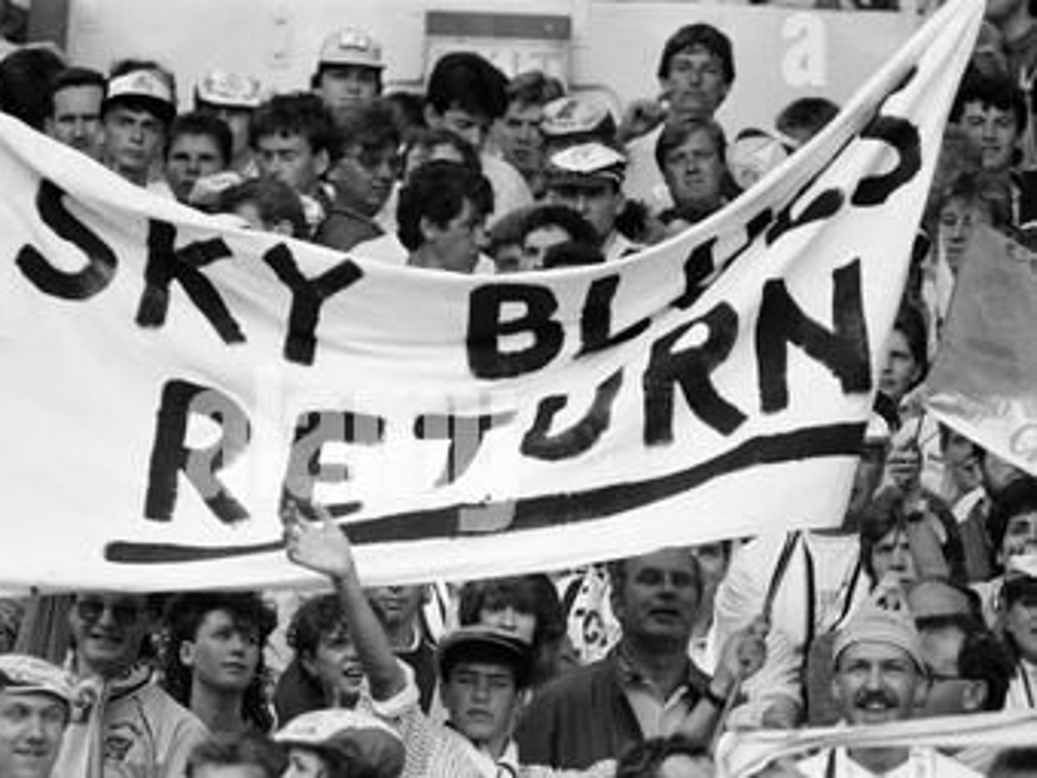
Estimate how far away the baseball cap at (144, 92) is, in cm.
2198.4
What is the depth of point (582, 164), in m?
21.906
